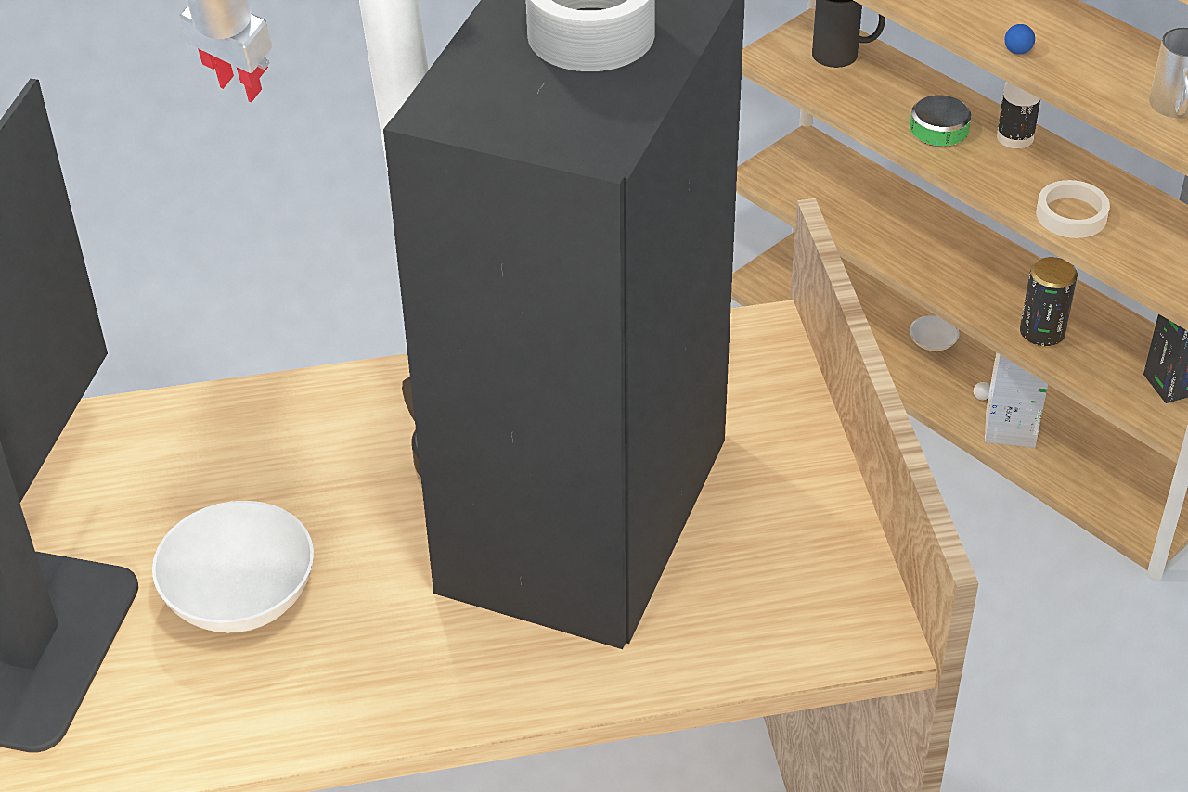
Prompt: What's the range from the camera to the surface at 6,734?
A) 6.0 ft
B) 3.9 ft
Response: A

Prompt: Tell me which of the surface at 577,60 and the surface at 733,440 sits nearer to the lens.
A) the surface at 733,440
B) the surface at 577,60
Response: B

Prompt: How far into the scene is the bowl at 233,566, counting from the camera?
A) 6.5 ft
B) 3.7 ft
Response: A

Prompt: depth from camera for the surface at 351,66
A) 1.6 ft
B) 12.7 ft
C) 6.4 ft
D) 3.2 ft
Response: B

